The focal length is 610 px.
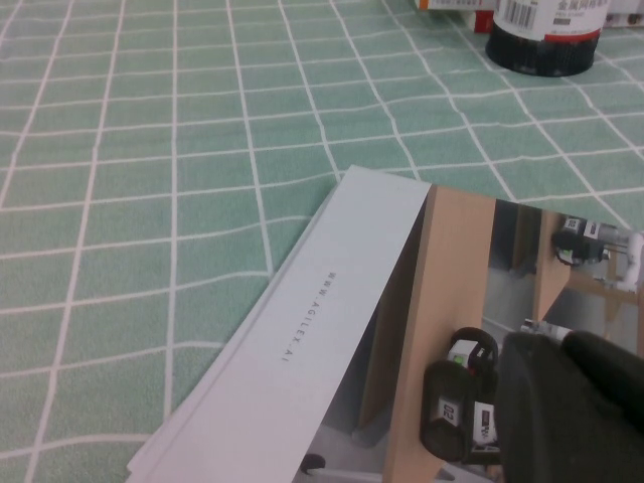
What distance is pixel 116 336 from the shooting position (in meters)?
0.28

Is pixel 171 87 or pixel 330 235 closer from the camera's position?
pixel 330 235

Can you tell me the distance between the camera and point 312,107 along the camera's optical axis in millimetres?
438

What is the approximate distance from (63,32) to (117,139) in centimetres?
19.7

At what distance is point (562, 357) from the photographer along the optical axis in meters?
0.10

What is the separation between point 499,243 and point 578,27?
229mm

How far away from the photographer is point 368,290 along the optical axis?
286mm

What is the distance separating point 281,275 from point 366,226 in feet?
0.17

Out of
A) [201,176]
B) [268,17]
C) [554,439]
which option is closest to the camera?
[554,439]

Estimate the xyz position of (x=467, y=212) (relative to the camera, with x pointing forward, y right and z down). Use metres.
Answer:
(0.316, 0.078, -0.019)

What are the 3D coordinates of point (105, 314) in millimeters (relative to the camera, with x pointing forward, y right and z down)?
(289, -99, 31)

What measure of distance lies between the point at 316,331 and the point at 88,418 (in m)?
0.10

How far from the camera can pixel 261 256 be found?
318 mm

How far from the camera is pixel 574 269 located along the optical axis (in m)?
0.29

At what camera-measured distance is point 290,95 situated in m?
0.45

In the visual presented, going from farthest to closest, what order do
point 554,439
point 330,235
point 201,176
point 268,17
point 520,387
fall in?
point 268,17, point 201,176, point 330,235, point 520,387, point 554,439

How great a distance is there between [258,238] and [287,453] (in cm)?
13.0

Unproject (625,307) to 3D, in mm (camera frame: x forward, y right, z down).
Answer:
(284, 143, 27)

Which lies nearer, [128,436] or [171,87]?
[128,436]

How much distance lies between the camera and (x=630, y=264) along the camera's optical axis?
0.29 metres

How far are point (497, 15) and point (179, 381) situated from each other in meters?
0.38

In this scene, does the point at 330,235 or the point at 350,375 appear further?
the point at 330,235

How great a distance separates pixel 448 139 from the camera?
0.40m
